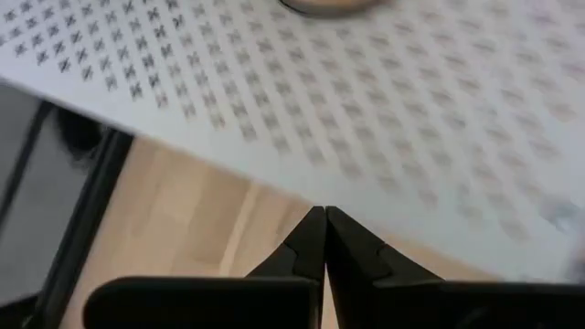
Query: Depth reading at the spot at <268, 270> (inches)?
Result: about 2.4 inches
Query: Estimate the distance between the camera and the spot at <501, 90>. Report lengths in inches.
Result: about 4.7 inches
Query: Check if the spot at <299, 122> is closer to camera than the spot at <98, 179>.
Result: yes
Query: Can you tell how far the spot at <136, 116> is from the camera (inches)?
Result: about 5.8 inches
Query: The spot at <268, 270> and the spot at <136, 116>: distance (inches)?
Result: about 4.9 inches
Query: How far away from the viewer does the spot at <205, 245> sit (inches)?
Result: about 11.8 inches
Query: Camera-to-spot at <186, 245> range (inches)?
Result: about 11.9 inches
